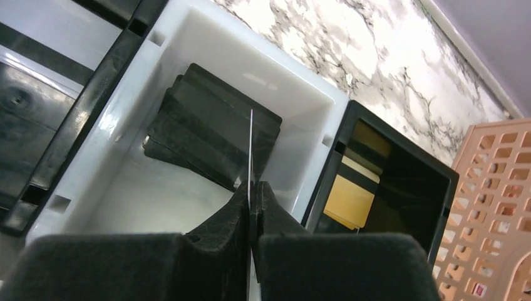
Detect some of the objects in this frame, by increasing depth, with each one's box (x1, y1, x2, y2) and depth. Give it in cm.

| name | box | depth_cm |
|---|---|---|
| black plastic bin | [0, 0, 168, 236] | 11.1 |
| white plastic bin | [26, 0, 348, 243] | 19.0 |
| black plastic bin | [302, 101, 458, 265] | 23.8 |
| peach plastic basket | [433, 119, 531, 301] | 24.9 |

